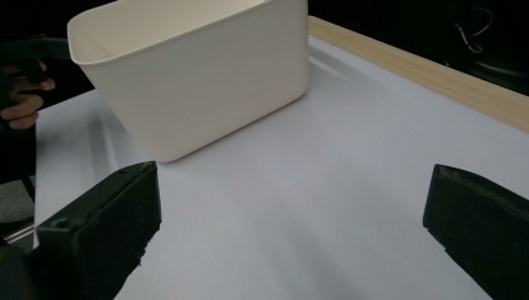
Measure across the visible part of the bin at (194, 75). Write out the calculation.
Actual span ≈ 25.2 cm
Opposite edges: (90, 81), (307, 81)
Apparent span = 307 − 90 = 217 px
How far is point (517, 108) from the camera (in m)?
0.316
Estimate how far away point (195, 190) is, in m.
0.308
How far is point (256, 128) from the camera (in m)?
0.363
